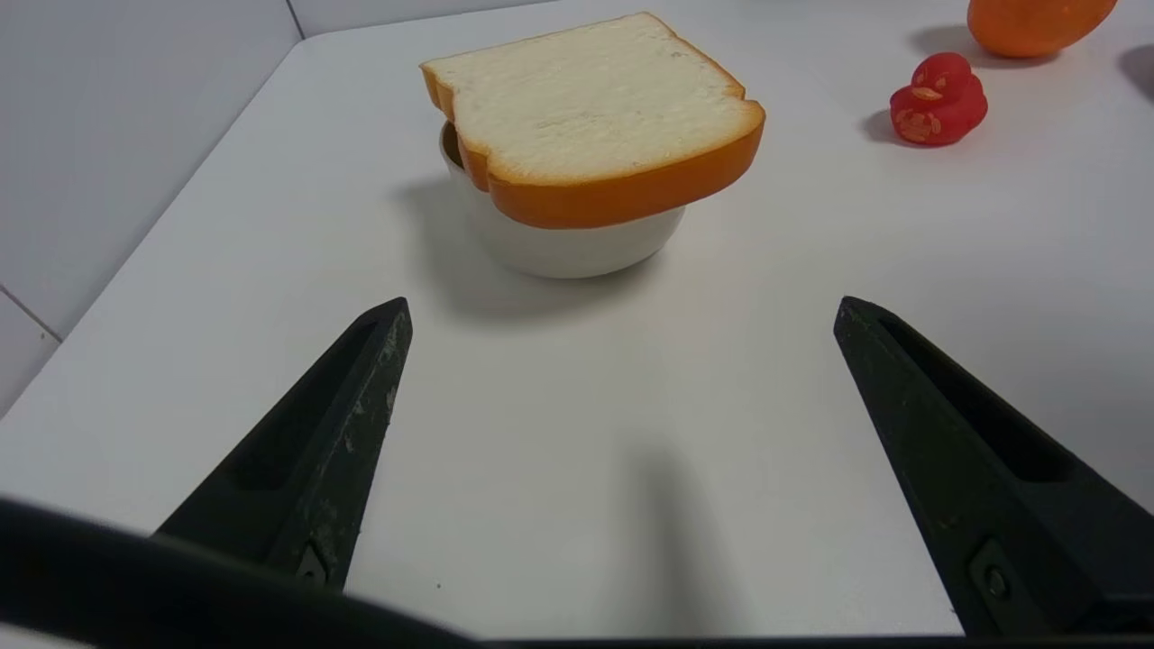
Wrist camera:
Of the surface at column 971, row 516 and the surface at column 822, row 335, the surface at column 822, row 335 is lower.
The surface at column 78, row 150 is 0.054 m above the table.
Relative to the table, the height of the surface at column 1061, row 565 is 0.108 m.
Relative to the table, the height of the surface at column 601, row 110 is 0.079 m.
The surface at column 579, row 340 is 0.000 m above the table.
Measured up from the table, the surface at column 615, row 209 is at 0.069 m.
